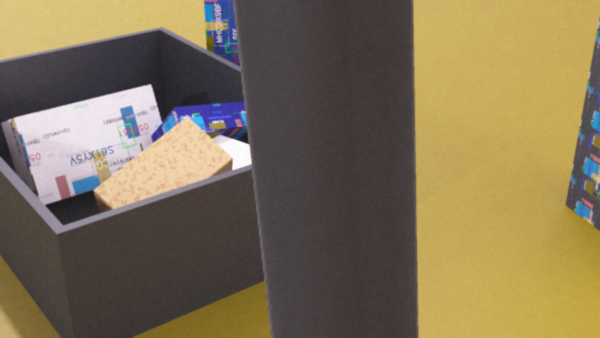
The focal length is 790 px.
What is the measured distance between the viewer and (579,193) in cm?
82.7

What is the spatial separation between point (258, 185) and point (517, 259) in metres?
0.534

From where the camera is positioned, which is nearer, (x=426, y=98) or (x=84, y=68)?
(x=84, y=68)

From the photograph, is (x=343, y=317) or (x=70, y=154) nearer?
(x=343, y=317)

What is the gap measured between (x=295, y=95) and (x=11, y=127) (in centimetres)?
62.3

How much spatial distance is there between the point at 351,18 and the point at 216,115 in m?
0.590

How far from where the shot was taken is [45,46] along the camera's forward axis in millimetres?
1319

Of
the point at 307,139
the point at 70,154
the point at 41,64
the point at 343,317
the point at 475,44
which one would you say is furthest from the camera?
the point at 475,44

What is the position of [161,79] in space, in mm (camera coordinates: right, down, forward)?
(-183, -118, 1039)

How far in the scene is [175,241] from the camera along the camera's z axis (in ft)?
2.128

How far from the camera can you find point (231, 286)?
0.707m

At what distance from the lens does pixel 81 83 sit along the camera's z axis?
0.972m

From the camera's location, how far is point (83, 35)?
1.370m

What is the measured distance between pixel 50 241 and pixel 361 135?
15.84 inches

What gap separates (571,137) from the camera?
1005 millimetres

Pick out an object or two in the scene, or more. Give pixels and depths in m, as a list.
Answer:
- box [81,142]: 0.822 m

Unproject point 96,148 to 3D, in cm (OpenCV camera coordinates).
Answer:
(-21.5, -2.2, 83.0)

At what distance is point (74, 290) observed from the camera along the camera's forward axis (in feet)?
1.989
